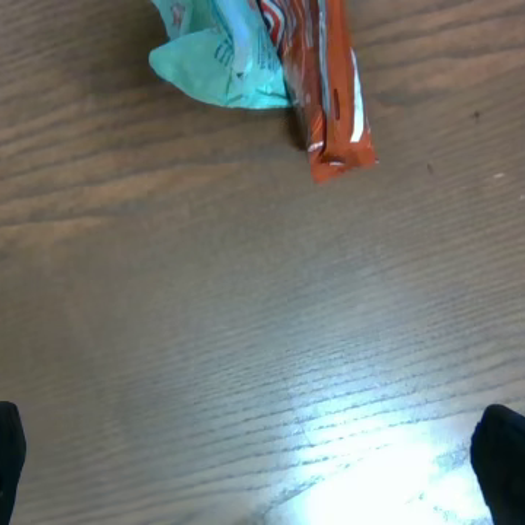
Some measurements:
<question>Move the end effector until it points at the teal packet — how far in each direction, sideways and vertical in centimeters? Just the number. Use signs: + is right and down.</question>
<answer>[-1.2, -6.0]</answer>
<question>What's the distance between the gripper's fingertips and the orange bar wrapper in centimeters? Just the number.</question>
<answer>19.4</answer>
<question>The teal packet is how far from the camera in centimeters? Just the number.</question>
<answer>22.4</answer>
